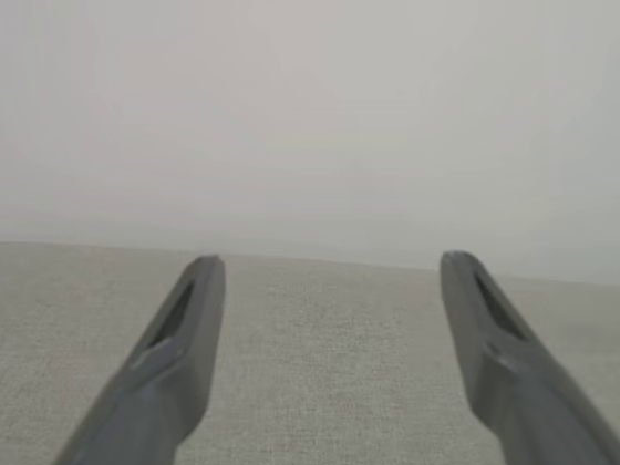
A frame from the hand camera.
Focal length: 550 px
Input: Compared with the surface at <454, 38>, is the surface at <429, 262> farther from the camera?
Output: Yes
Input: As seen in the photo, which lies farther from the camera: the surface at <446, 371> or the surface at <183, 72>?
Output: The surface at <183, 72>
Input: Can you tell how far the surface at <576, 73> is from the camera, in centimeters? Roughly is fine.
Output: Approx. 57 centimeters
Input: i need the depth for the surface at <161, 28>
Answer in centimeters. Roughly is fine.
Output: Approx. 51 centimeters
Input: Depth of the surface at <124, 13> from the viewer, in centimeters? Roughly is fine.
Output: Approx. 50 centimeters
